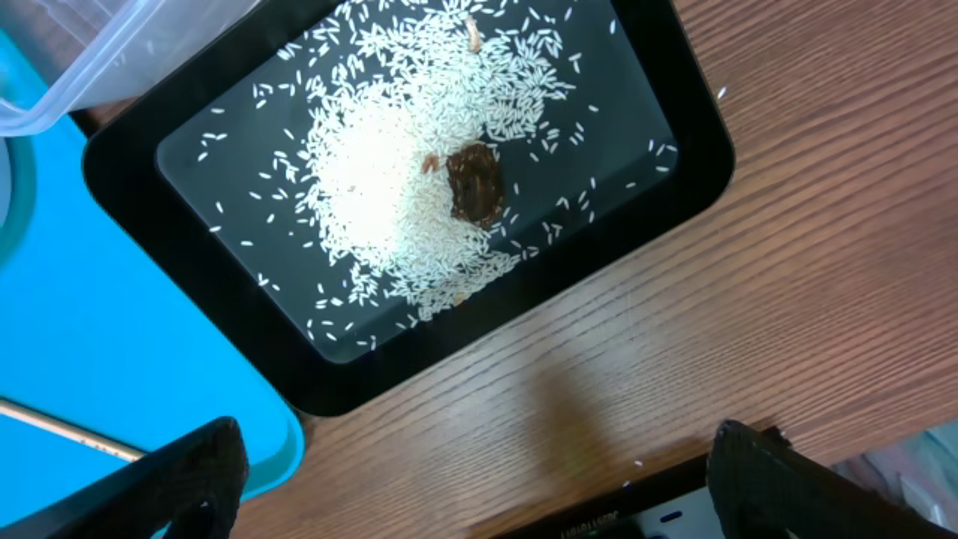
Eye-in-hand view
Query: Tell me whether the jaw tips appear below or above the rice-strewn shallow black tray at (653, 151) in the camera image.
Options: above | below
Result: below
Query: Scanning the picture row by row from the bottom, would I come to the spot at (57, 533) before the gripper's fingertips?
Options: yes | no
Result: yes
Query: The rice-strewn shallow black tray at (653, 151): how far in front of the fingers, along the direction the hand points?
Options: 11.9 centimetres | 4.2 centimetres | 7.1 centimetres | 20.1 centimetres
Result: 20.1 centimetres
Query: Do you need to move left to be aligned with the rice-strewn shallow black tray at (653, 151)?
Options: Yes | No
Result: No
